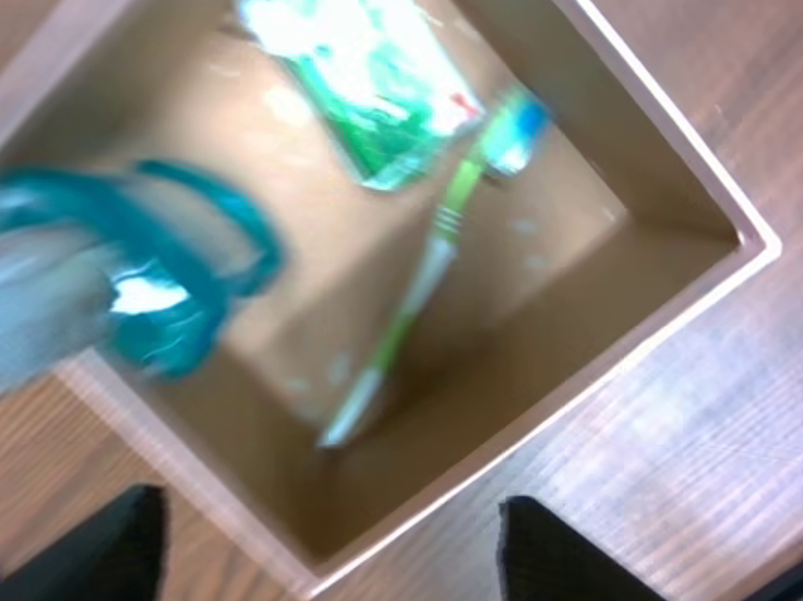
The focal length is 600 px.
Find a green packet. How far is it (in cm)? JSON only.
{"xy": [335, 21], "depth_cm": 23.0}
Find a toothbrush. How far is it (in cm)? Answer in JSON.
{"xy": [510, 135], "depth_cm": 26.4}
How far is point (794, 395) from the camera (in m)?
0.280
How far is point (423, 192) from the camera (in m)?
0.273
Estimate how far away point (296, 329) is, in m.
0.294
